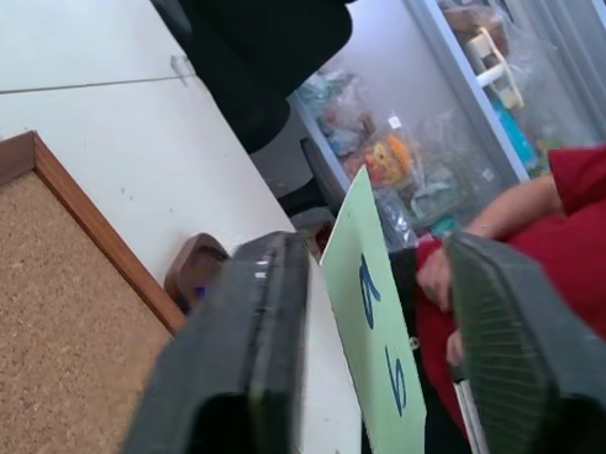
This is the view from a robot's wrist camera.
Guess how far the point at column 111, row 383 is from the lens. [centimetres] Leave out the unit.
23.1
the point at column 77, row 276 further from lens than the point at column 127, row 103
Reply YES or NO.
NO
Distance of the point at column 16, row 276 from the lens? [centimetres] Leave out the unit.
21.3
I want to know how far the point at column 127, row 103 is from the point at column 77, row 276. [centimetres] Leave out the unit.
21.1
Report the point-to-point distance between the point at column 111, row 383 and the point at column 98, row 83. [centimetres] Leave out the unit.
24.8
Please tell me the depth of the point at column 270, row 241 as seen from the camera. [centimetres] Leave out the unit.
9.4
